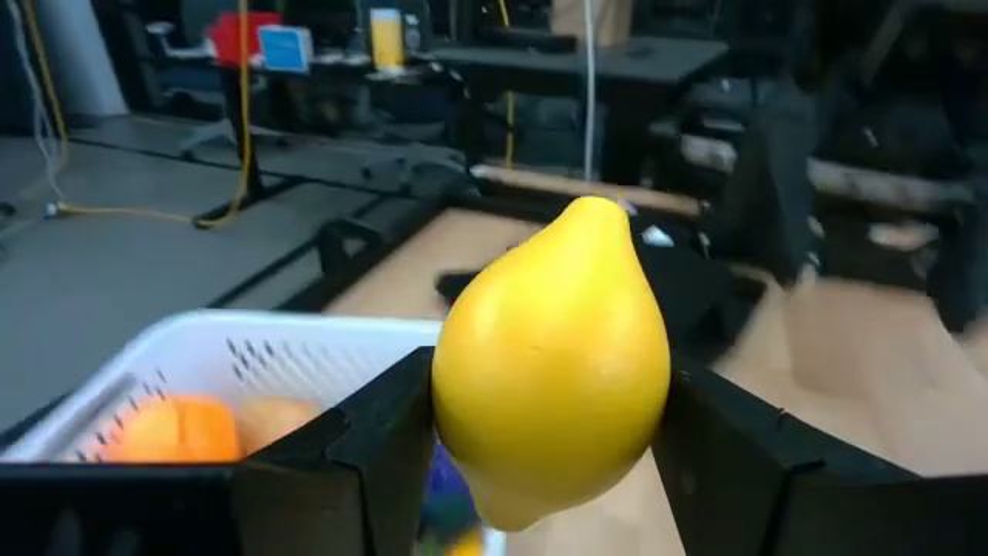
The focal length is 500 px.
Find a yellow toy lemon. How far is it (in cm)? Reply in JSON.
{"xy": [550, 362], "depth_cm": 7.2}
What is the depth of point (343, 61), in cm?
187.7
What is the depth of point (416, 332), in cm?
27.9
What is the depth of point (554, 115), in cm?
276.8
